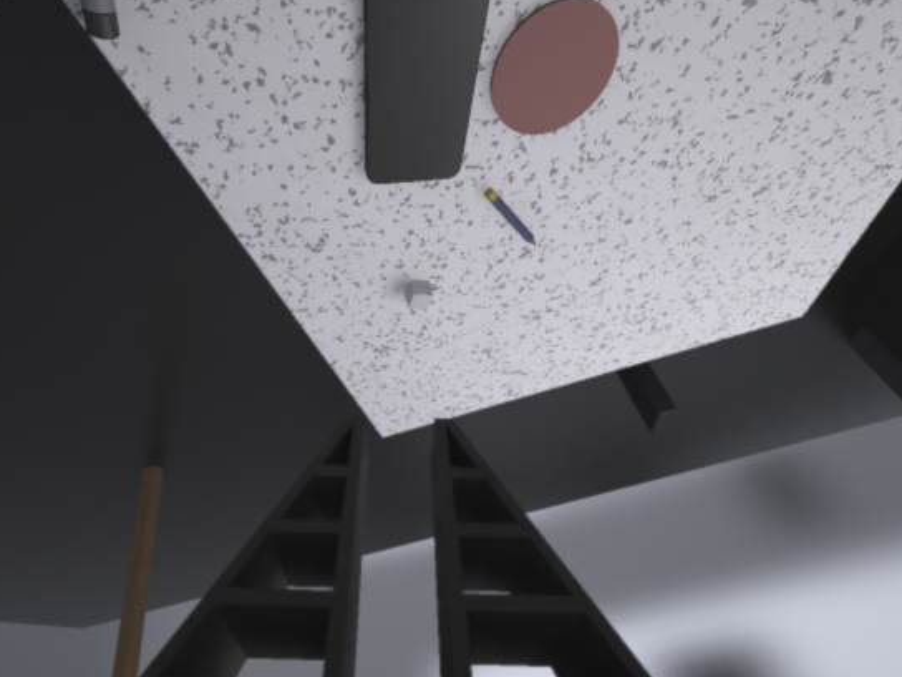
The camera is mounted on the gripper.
Is 90 cm more than the distance from the fingertips to the block? True or false? true
Along the approach direction, how far is the pencil at (509, 216) past the fingertips (centimetres)? Leave out the unit. 33.3
the depth at the coaster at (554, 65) (centimetres)? Leave out the unit. 33.1
What's the forward offset of the phone from the fingertips along the tool axis (centimetres)? Leave out the unit. 28.5
what sideways move puts the gripper in line with the coaster (centimetres)? Leave out the unit. Positive means right. +10.7
Give the depth of the surface at (206, 32) relative to the camera. In centimetres, please. Leave out the unit. 28.3
